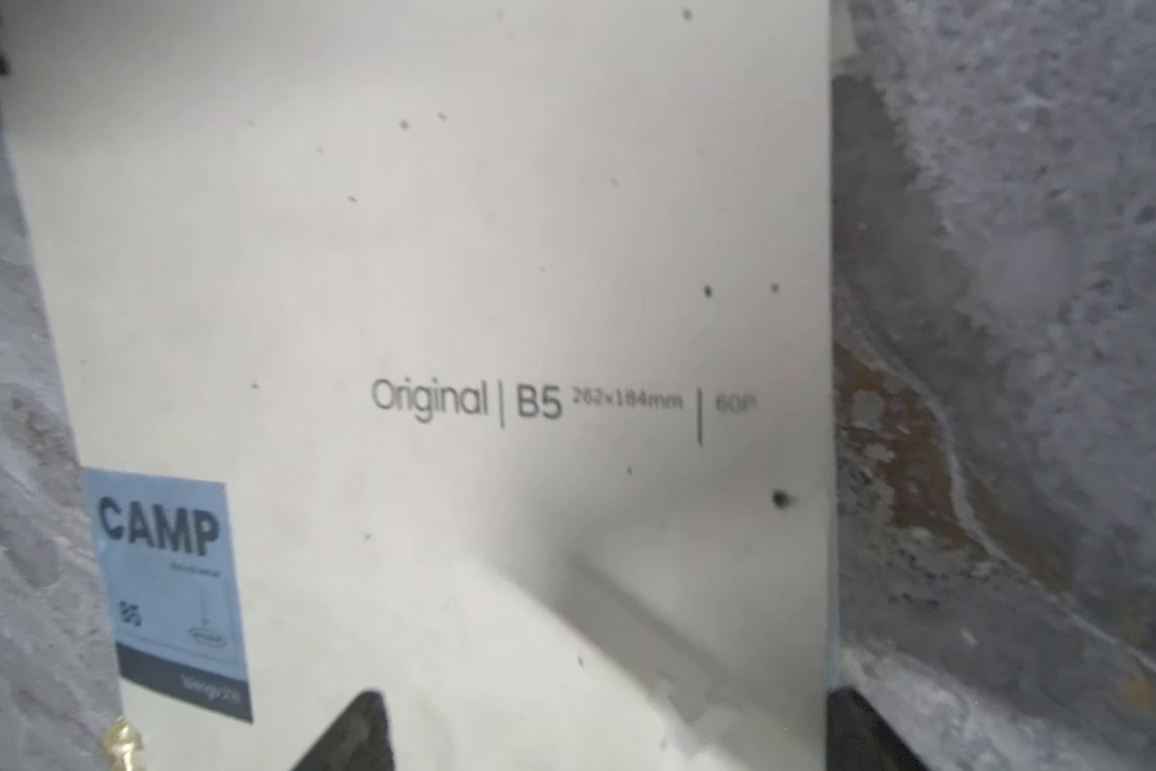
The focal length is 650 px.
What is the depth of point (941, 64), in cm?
9.2
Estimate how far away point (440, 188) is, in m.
0.11
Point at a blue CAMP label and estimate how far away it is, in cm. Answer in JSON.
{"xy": [163, 519], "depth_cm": 16.1}
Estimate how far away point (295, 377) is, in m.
0.13
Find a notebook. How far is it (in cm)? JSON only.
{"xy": [409, 49], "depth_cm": 10.9}
